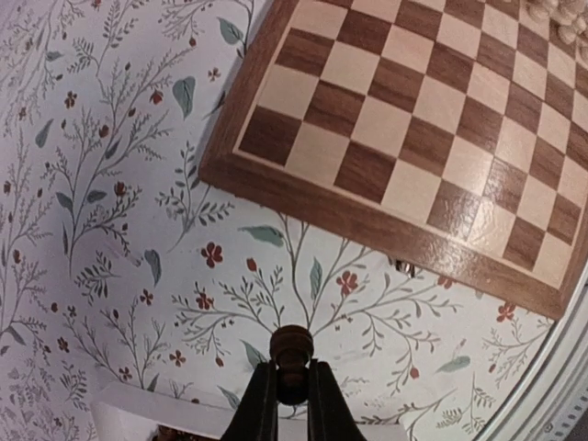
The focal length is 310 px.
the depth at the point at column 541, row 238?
Depth: 16.8 centimeters.

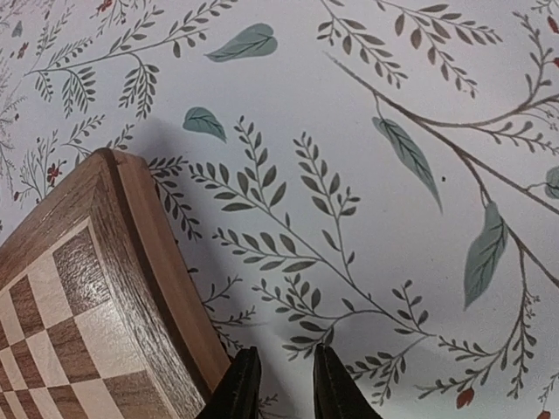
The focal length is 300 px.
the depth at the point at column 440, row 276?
Depth: 9.6 centimeters.

